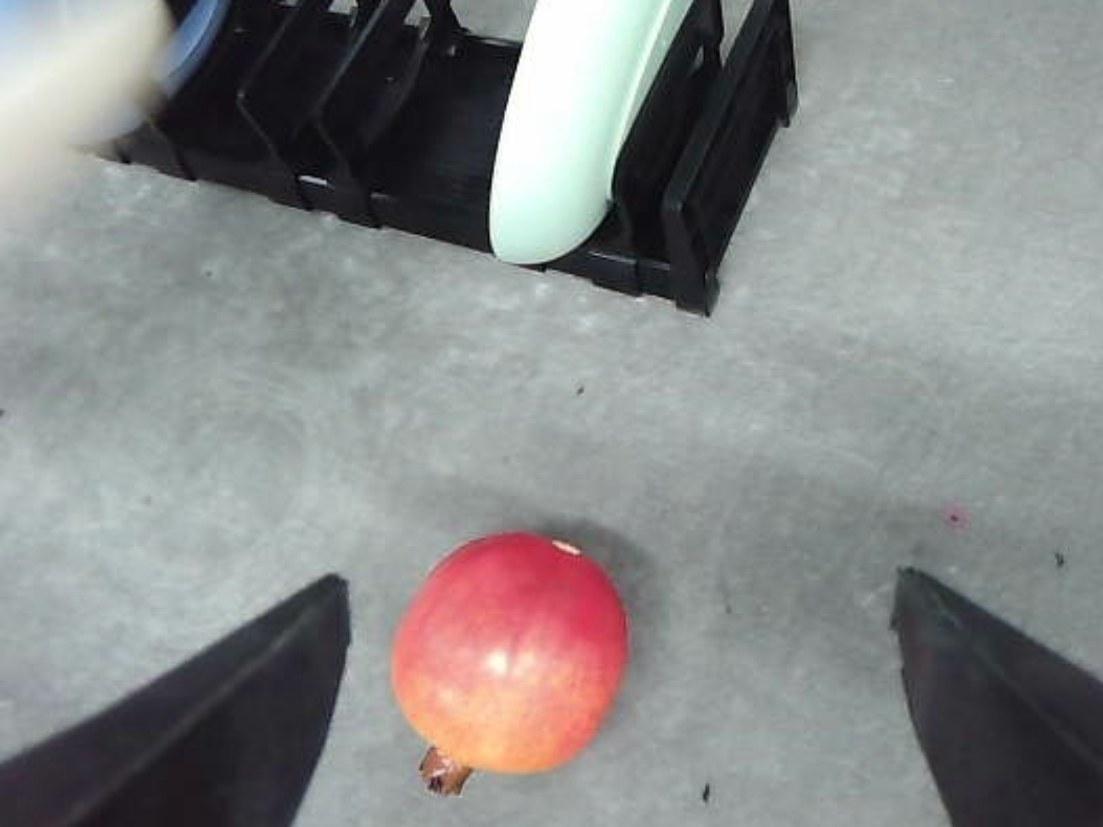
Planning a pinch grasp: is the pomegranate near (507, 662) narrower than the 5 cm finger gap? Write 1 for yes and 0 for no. 0
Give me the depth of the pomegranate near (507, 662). Around 29.6 cm
